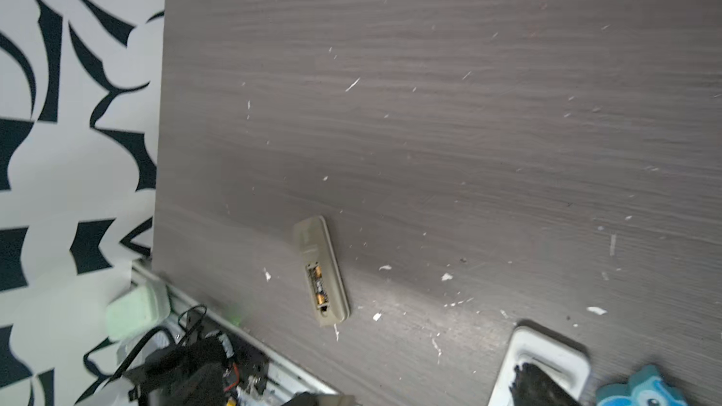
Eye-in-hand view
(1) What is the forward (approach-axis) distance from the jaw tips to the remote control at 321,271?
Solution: Roughly 0.271 m ahead of the tips.
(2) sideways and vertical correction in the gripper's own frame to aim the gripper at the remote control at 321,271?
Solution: It's 0.059 m to the left and 0.184 m down.
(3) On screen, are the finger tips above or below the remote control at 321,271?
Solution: In the image, the finger tips are below the remote control at 321,271.
